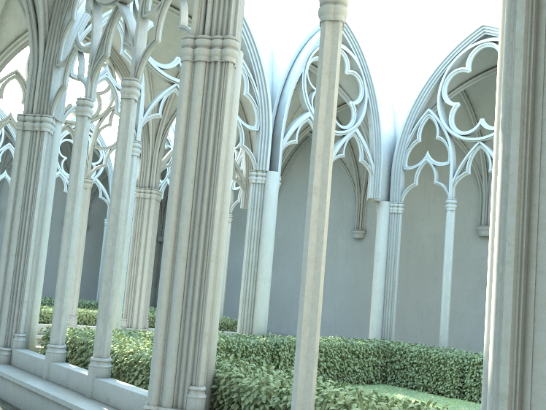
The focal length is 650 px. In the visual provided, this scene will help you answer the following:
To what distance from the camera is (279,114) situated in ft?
43.0

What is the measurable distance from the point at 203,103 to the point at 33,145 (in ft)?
15.0

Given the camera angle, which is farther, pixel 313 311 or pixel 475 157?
pixel 475 157

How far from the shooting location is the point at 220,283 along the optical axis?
20.4 ft

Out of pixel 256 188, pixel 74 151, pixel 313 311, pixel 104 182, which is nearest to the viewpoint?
pixel 313 311

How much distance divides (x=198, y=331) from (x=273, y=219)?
267 inches

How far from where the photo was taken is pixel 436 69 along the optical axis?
48.5ft

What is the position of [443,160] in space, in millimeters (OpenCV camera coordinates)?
(5046, -1314, 19454)

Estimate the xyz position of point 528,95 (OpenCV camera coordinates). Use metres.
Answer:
(1.33, -0.57, 3.46)

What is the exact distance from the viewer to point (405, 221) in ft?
66.1

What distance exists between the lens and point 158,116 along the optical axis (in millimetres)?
11261

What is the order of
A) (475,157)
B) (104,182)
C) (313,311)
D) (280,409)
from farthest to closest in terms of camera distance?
1. (104,182)
2. (475,157)
3. (280,409)
4. (313,311)

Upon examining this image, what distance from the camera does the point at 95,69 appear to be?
866 cm

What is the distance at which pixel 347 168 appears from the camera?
21.8 meters

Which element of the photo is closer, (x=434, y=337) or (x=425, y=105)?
(x=425, y=105)

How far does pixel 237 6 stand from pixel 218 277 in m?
2.62

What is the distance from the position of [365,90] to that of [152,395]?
10467mm

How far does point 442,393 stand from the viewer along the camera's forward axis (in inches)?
486

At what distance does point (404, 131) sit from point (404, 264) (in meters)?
5.95

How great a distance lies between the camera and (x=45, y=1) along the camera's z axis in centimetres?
977

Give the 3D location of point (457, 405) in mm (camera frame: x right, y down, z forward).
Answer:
(3176, 3463, 11186)

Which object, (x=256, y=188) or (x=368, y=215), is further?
(x=368, y=215)

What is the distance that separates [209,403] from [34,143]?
214 inches
